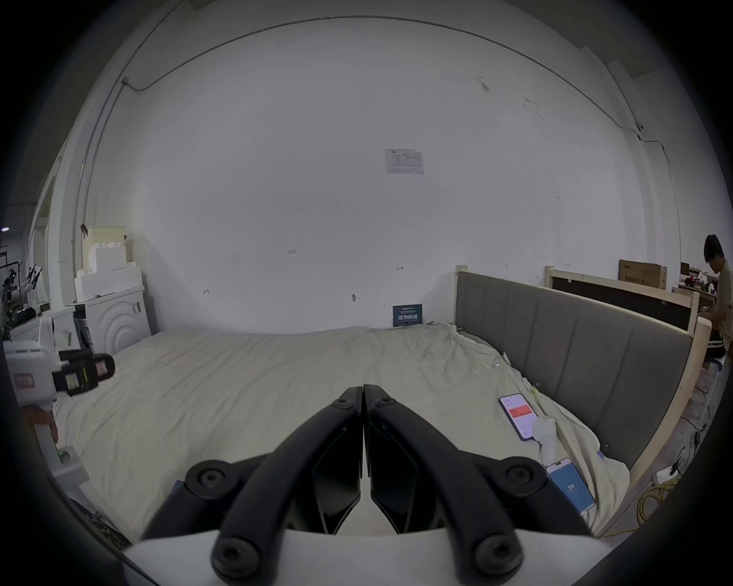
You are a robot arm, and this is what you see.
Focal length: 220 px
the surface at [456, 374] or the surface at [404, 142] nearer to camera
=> The surface at [456, 374].
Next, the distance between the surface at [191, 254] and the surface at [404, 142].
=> 153.2 cm.
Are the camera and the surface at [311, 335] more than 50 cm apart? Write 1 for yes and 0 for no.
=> 1
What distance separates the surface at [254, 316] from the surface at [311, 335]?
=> 42.2 cm.
